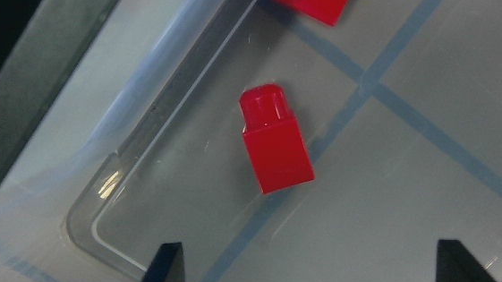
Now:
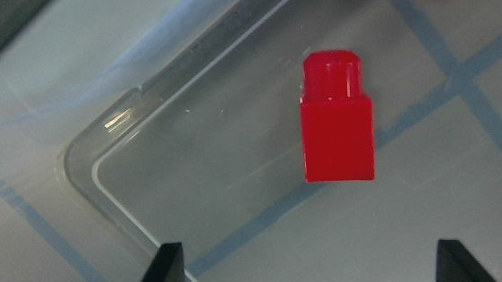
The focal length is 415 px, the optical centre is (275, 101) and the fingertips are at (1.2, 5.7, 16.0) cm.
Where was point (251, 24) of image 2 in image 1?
[193, 80]
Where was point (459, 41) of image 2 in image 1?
[359, 54]
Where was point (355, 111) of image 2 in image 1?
[286, 129]
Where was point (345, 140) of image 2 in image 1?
[284, 153]
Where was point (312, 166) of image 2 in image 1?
[264, 181]
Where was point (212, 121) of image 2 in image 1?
[181, 164]
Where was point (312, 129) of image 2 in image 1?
[257, 151]
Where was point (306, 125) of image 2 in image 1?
[251, 150]
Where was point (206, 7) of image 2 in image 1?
[152, 77]
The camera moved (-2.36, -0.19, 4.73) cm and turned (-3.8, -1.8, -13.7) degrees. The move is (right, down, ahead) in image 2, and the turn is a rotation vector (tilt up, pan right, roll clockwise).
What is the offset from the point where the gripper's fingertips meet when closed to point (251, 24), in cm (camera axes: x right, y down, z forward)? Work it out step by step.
Match in image 1: (193, 80)
Lens distortion: small
Corrected for the turn = (193, 80) rotated by (3.8, 1.8, 13.7) degrees = (216, 35)
Disparity in x = 216 - 251 = -35 px
Pixels from centre = 216 - 275 = -59 px
Depth = (focal length · move right - pixels from centre · move ahead) / disparity = (415 · (-2.36) - (-59) · 4.73) / (-35) = (-979.4 - (-279.07)) / (-35) = -700.33 / (-35) = 20.0 cm
Right of the camera = (x - centre x) · depth / focal length = (251 - 275) · 20.0 / 415 = -1.2 cm
Down from the camera = (y - centre y) · depth / focal length = (24 - 101) · 20.0 / 415 = -3.7 cm
From the fingertips = (right, down, depth) - fingertips = (-1.2, -3.7, 20.0) - (1.2, 5.7, 16.0) = (-2.4, -9.4, 4.0) cm
Between the fingers? no
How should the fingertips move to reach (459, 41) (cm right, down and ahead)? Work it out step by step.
Match in image 1: (359, 54)
Lens distortion: small
Corrected for the turn = (359, 54) rotated by (3.8, 1.8, 13.7) degrees = (386, 49)
Disparity in x = 386 - 459 = -73 px
Pixels from centre = 386 - 275 = 111 px
Depth = (focal length · move right - pixels from centre · move ahead) / disparity = (415 · (-2.36) - 111 · 4.73) / (-73) = (-979.4 - 525.03) / (-73) = -1504.43 / (-73) = 20.6 cm
Right of the camera = (x - centre x) · depth / focal length = (459 - 275) · 20.6 / 415 = 9.1 cm
Down from the camera = (y - centre y) · depth / focal length = (41 - 101) · 20.6 / 415 = -3.0 cm
From the fingertips = (right, down, depth) - fingertips = (9.1, -3.0, 20.6) - (1.2, 5.7, 16.0) = (7.9, -8.7, 4.6) cm
Between the fingers? no
